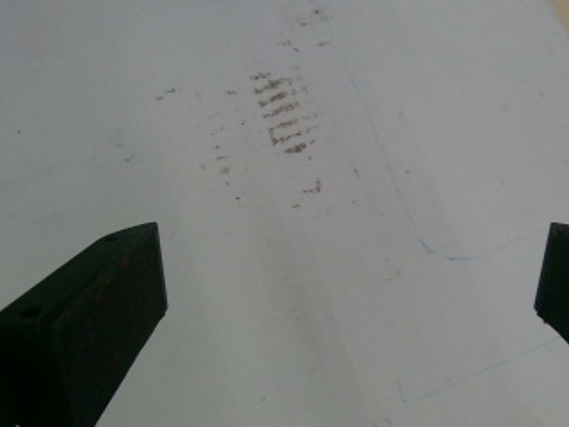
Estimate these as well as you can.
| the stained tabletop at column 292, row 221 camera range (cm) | 27.5 |
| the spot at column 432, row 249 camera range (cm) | 27.2 |
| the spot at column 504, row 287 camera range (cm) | 26.7 |
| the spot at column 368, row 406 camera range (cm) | 24.6 |
